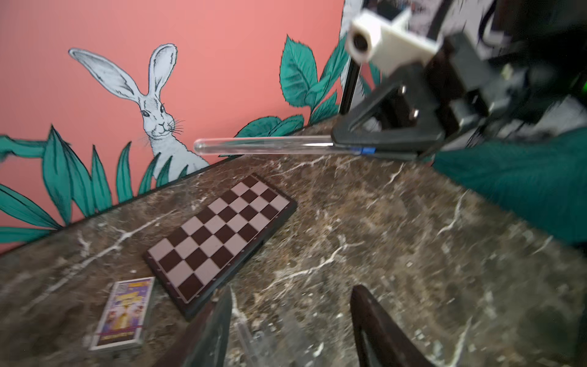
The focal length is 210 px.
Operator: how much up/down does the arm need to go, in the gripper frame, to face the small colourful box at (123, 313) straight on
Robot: Down by 22.8 cm
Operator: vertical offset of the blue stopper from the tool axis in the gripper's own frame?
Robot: Up by 2.7 cm
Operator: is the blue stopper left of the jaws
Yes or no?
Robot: No
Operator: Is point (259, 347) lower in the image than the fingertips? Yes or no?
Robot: Yes
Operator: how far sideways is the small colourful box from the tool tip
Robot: Left by 25.3 cm
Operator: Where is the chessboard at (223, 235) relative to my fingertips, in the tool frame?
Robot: Left by 12.8 cm; down by 18.9 cm; forward by 25.0 cm
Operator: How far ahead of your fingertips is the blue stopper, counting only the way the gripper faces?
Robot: About 10.7 cm
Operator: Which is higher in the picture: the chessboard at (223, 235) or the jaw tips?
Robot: The chessboard at (223, 235)
